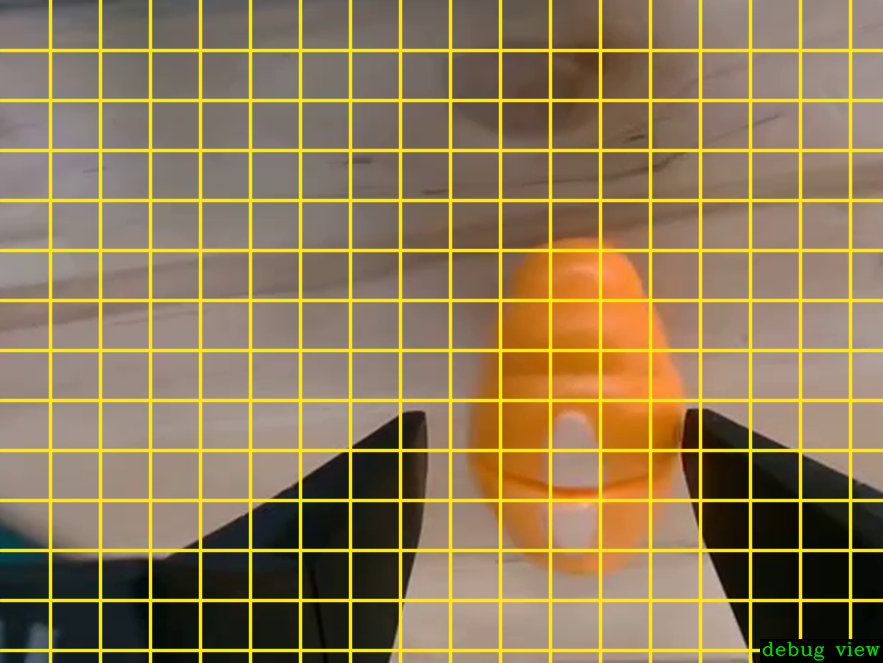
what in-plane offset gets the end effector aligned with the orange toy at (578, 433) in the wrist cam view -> Right 0.2 cm; up 0.3 cm.
